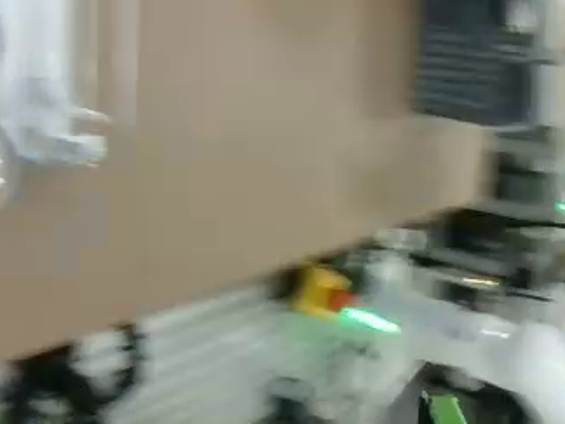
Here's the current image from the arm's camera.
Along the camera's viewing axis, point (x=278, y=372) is 1.010 m out.
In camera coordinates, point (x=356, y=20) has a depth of 0.763 m.
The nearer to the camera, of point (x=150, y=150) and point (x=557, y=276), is point (x=150, y=150).
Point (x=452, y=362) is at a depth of 1.032 m.
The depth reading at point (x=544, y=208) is 2.830 m.
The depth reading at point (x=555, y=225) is 2.848 m.
